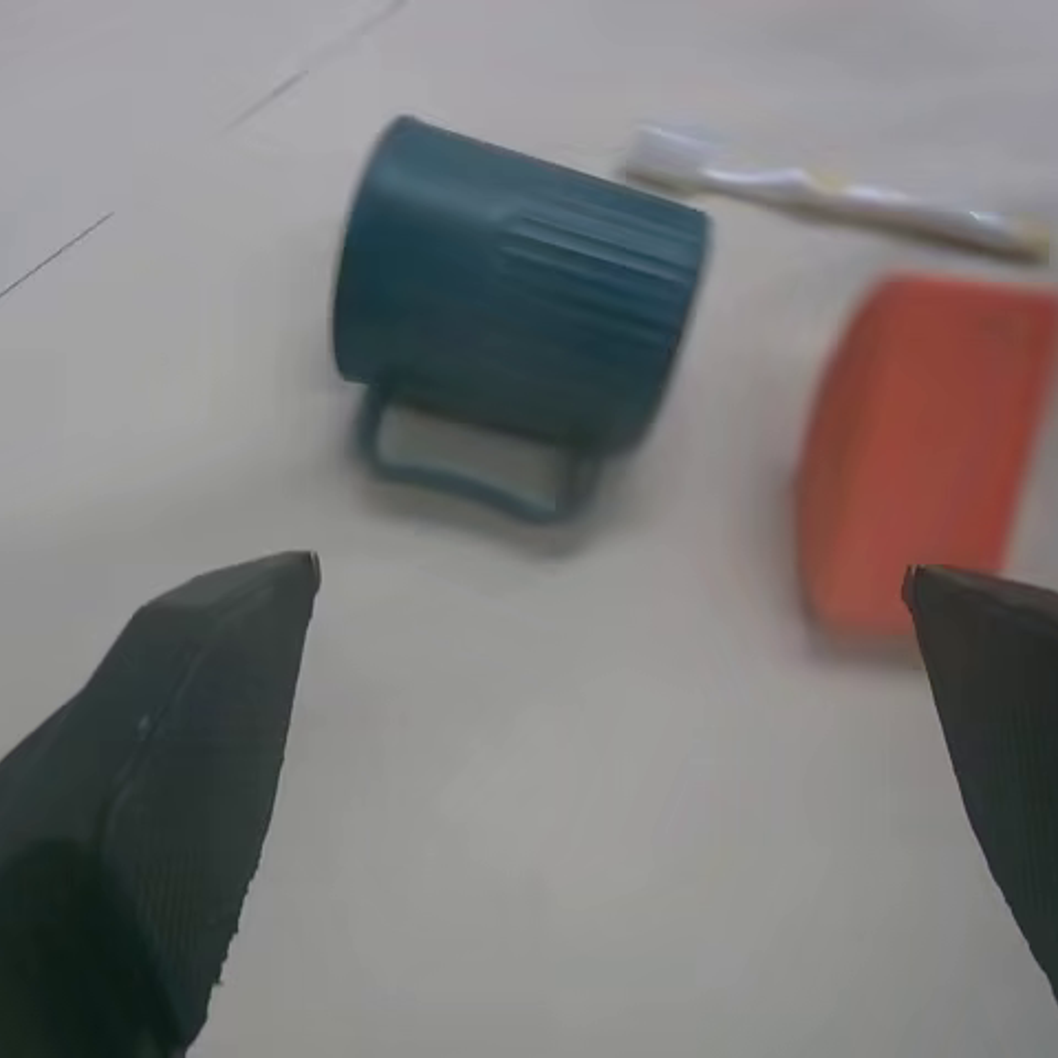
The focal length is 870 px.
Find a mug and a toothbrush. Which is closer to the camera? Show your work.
Mug: at (514, 287), depth ≈ 22.3 cm
Toothbrush: at (671, 155), depth ≈ 32.9 cm
Compare the depths: 22.3 < 32.9
Answer: mug
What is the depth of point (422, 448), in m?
0.26
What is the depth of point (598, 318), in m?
0.23
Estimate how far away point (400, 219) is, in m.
0.22
